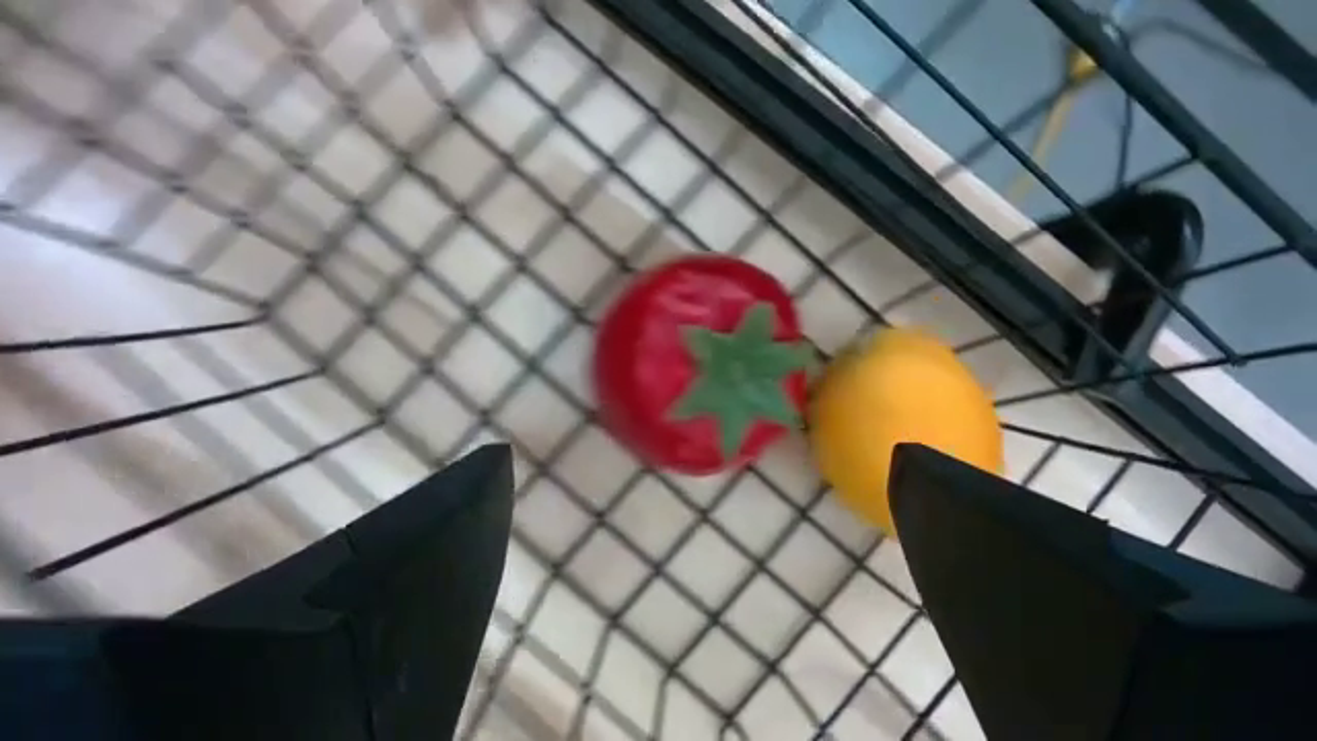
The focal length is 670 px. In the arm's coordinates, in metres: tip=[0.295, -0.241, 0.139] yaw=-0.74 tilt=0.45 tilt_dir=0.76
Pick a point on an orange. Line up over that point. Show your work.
Orange: pixel (898, 392)
Spot straight below the gripper: (680, 454)
Gap right in the picture ≈ 0.066 m
Gap up in the picture ≈ 0.018 m
Picture right, in the arm's axes = (cos(yaw), sin(yaw)) = (cos(-0.74), sin(-0.74)) = (0.738, -0.674)
Picture up, in the arm's axes = (-sin(yaw), cos(yaw)) = (0.674, 0.738)
Move = gap right × picture right + gap up × picture up = 0.066 × (0.738, -0.674) + 0.018 × (0.674, 0.738) = (0.061, -0.031) m
Target = tip + move = (0.295, -0.241) + (0.061, -0.031) = (0.356, -0.272) m
Length of the move = √(0.061² + (-0.031)²) = 0.068 m
Lined up already (within 0.02 m)? 0.068 ≥ 0.02, so no
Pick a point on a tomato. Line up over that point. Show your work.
Tomato: pixel (702, 348)
Spot straight below the gripper: (680, 454)
Gap right in the picture ≈ 0.006 m
Gap up in the picture ≈ 0.029 m
Picture right, in the arm's axes = (cos(yaw), sin(yaw)) = (cos(-0.74), sin(-0.74)) = (0.738, -0.674)
Picture up, in the arm's axes = (-sin(yaw), cos(yaw)) = (0.674, 0.738)
Move = gap right × picture right + gap up × picture up = 0.006 × (0.738, -0.674) + 0.029 × (0.674, 0.738) = (0.024, 0.017) m
Target = tip + move = (0.295, -0.241) + (0.024, 0.017) = (0.319, -0.224) m
Length of the move = √(0.024² + 0.017²) = 0.029 m
Lined up already (within 0.02 m)? 0.029 ≥ 0.02, so no
